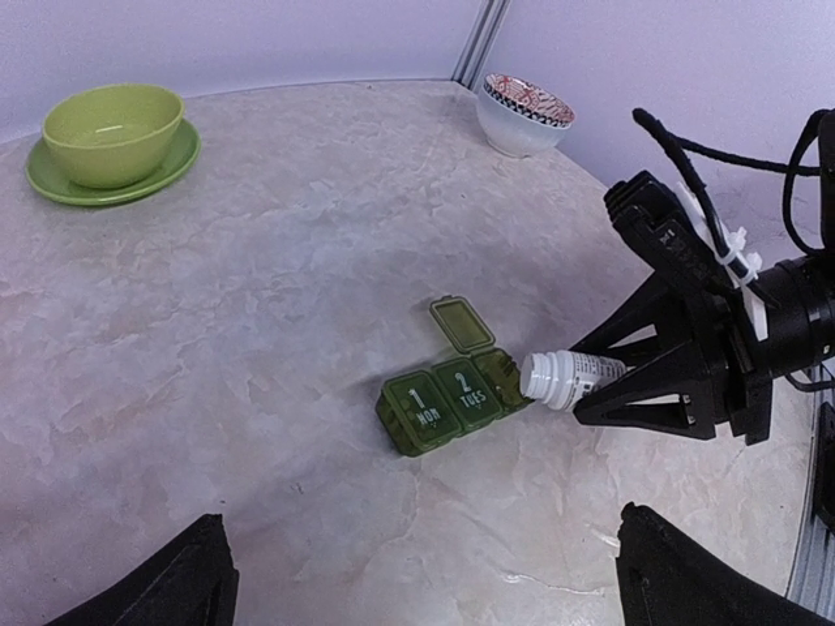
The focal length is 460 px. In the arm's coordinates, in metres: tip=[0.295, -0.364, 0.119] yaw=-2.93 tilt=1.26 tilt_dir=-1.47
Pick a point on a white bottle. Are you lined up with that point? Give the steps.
White bottle: pixel (561, 377)
Going straight down, the gripper lands at: (342, 606)
Error right in the image ≈ 0.098 m
Error up in the image ≈ 0.111 m
Image right, in the arm's axes = (cos(yaw), sin(yaw)) = (cos(-2.93), sin(-2.93)) = (-0.978, -0.210)
Image up, in the arm's axes = (-sin(yaw), cos(yaw)) = (0.210, -0.978)
Move = error right × image right + error up × image up = 0.098 × (-0.978, -0.210) + 0.111 × (0.210, -0.978) = (-0.073, -0.129) m
New position = tip + move = (0.295, -0.364) + (-0.073, -0.129) = (0.222, -0.493) m
Distance to move = √((-0.073)² + (-0.129)²) = 0.148 m
Lined up (within 0.02 m)? 0.148 ≥ 0.02, so no
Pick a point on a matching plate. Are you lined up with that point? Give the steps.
Matching plate: pixel (45, 176)
Going straight down, the gripper lands at: (342, 606)
Error right in the image ≈ -0.268 m
Error up in the image ≈ 0.228 m
Image right, in the arm's axes = (cos(yaw), sin(yaw)) = (cos(-2.93), sin(-2.93)) = (-0.978, -0.210)
Image up, in the arm's axes = (-sin(yaw), cos(yaw)) = (0.210, -0.978)
Move = error right × image right + error up × image up = -0.268 × (-0.978, -0.210) + 0.228 × (0.210, -0.978) = (0.310, -0.167) m
New position = tip + move = (0.295, -0.364) + (0.310, -0.167) = (0.605, -0.531) m
Distance to move = √(0.310² + (-0.167)²) = 0.352 m
Lined up (within 0.02 m)? 0.352 ≥ 0.02, so no
